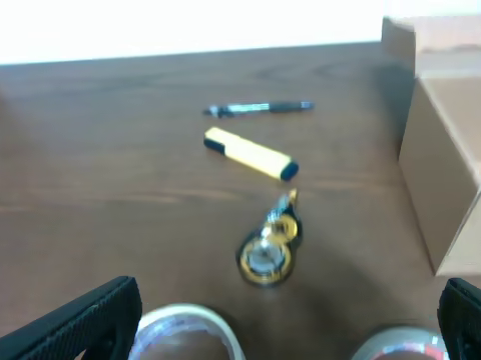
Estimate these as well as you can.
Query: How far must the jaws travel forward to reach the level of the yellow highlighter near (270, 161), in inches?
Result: 9.5 in
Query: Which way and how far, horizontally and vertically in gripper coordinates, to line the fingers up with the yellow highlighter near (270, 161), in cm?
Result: 1.8 cm left, then 5.9 cm down
